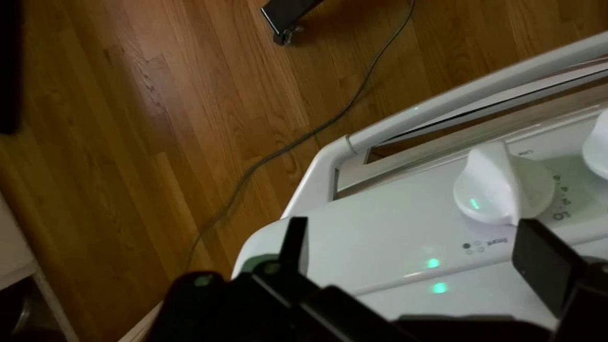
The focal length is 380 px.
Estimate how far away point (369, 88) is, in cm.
105.9
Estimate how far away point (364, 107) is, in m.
1.074
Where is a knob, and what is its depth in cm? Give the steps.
Pixel: (505, 186)
Endpoints: (464, 168), (543, 210)
Size in the image = sqrt((543 - 464)^2 + (210 - 168)^2) = 89 px
Actual size: about 4.6 cm
Distance from the camera = focal length * actual size / size in the image = 380 * 4.6 / 89 = 19.6 cm
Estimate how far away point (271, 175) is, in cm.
116.8
